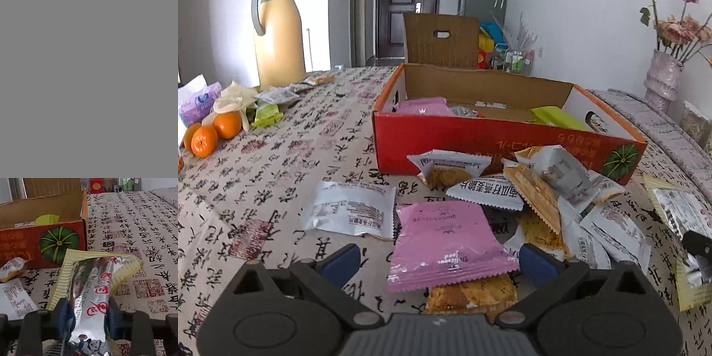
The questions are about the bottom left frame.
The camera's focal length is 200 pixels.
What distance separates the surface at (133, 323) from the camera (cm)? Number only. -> 8.5
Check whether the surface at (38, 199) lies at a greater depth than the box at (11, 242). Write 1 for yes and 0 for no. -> 1
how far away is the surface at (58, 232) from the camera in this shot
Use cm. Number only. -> 26.4
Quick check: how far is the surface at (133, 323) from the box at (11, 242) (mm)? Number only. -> 233
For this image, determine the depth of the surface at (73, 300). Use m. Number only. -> 0.128
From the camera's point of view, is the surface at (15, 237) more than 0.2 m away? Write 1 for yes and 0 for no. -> 1
